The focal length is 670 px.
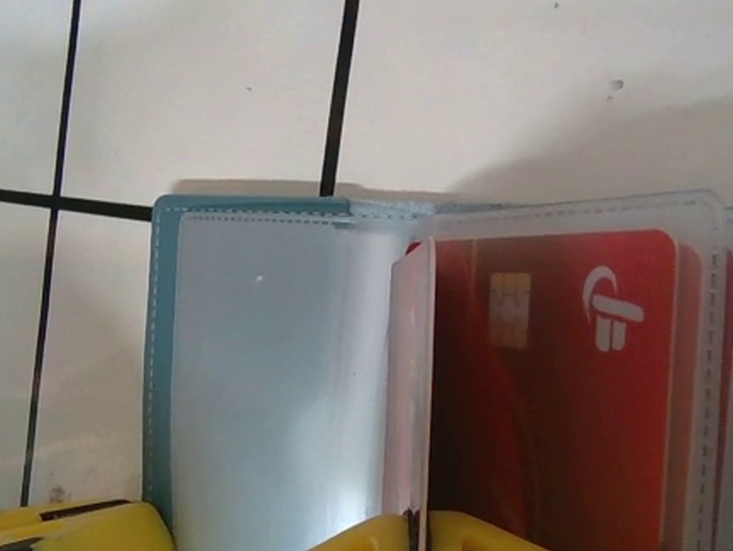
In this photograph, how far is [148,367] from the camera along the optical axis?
171 millimetres

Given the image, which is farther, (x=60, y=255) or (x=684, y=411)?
(x=60, y=255)

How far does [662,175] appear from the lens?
10.7 cm

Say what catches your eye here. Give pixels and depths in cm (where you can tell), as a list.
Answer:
- thin credit card [412, 385]
- red credit card [561, 385]: 8.9 cm

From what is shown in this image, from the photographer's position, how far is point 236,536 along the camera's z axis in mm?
150

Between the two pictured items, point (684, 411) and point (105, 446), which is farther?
point (105, 446)

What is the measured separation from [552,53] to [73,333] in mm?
150

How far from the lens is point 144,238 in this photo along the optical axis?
17.9 centimetres

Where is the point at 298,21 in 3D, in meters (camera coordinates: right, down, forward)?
(-0.015, -0.057, 0.153)

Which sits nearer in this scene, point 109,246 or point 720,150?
point 720,150

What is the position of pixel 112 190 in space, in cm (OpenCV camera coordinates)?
(-6.9, -2.3, 18.8)

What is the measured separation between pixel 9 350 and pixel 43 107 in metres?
0.075

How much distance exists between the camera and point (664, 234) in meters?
0.080

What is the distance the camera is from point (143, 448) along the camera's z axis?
0.570ft

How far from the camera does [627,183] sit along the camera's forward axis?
111 mm

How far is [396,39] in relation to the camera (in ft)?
0.453

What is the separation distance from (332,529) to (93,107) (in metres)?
0.135

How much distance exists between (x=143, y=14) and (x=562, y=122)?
123 mm
